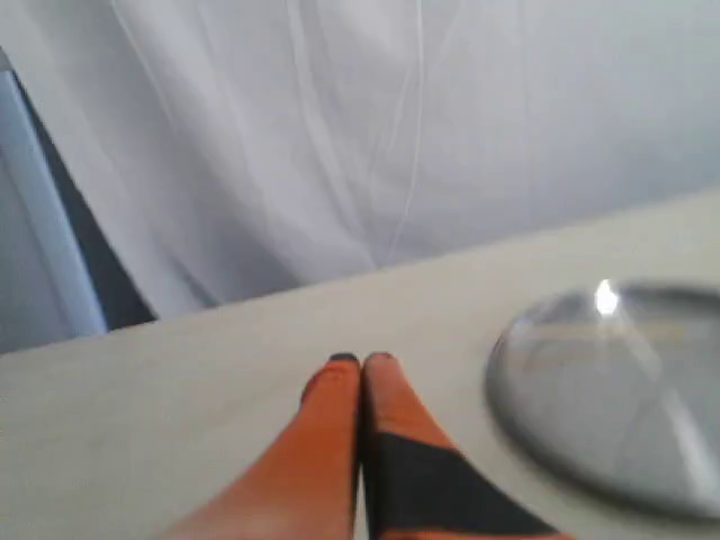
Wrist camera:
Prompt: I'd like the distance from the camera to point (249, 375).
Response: 53.1 cm

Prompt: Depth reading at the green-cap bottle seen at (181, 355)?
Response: Not in this picture

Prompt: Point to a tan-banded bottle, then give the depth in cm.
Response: Tan-banded bottle not found

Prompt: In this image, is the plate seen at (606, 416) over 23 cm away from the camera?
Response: Yes

